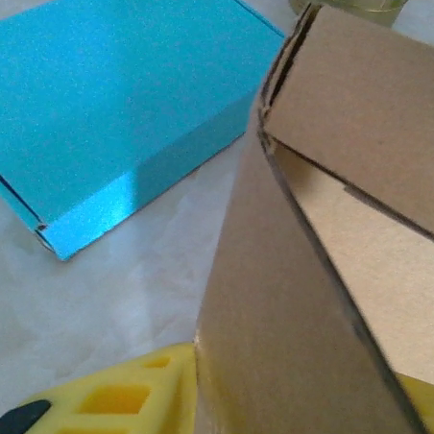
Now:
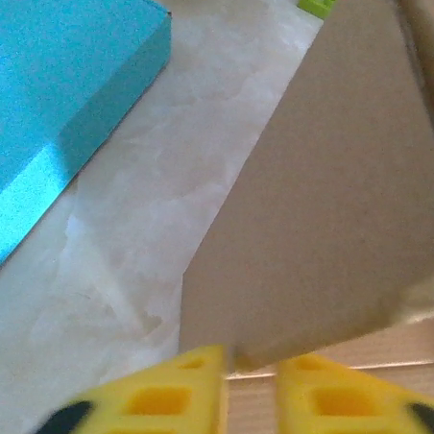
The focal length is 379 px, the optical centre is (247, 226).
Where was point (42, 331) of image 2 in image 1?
[139, 274]
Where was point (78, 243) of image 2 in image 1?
[184, 217]
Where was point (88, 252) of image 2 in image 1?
[189, 226]
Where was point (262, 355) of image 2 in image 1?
moved
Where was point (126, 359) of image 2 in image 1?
[191, 317]
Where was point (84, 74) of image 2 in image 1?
[225, 90]
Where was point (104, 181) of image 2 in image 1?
[217, 176]
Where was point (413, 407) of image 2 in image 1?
on the gripper
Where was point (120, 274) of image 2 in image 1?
[207, 250]
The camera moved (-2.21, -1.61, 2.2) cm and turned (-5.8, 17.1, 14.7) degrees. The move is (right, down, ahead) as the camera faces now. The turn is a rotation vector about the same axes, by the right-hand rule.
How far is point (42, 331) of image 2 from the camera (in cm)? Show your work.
Match in image 1: (139, 274)
Lens distortion: small
Corrected for the turn = (139, 274) rotated by (5.8, -17.1, -14.7) degrees = (18, 284)
Shift in y = 284 − 331 = -47 px
Pixels from centre = 284 − 226 = 58 px
Depth = (focal length × move down − pixels from centre × move ahead) ÷ shift = (379 × (-1.61) − 58 × 2.2) ÷ (-47) = (-610.19 − 127.6) ÷ (-47) = -737.79 ÷ (-47) = 15.7 cm
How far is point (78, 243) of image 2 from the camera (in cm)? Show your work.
Match in image 1: (184, 217)
Lens distortion: small
Corrected for the turn = (184, 217) rotated by (5.8, -17.1, -14.7) degrees = (53, 209)
Shift in y = 209 − 243 = -34 px
Pixels from centre = 209 − 226 = -17 px
Depth = (focal length × move down − pixels from centre × move ahead) ÷ shift = (379 × (-1.61) − (-17) × 2.2) ÷ (-34) = (-610.19 − (-37.4)) ÷ (-34) = -572.79 ÷ (-34) = 16.8 cm
